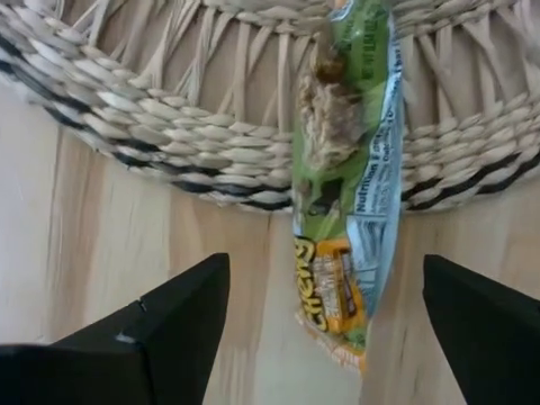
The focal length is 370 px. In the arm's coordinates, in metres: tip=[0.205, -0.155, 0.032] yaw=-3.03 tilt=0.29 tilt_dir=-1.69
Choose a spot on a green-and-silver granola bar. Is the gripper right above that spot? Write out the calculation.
Green-and-silver granola bar: at (344, 168)
Spot straight below the gripper: (323, 263)
Gap right in the image ~ 0.006 m
Gap up in the image ~ 0.030 m
Image right, in the arm's axes = (cos(yaw), sin(yaw)) = (cos(-3.03), sin(-3.03)) = (-0.994, -0.111)
Image up, in the arm's axes = (-sin(yaw), cos(yaw)) = (0.111, -0.994)
Move = gap right * image right + gap up * image up = 0.006 * (-0.994, -0.111) + 0.030 * (0.111, -0.994) = (-0.003, -0.030) m
New position = tip + move = (0.205, -0.155) + (-0.003, -0.030) = (0.202, -0.185) m
Distance to move = sqrt((-0.003)**2 + (-0.030)**2) = 0.030 m
Lined up (within 0.02 m)? 0.030 >= 0.02, so no
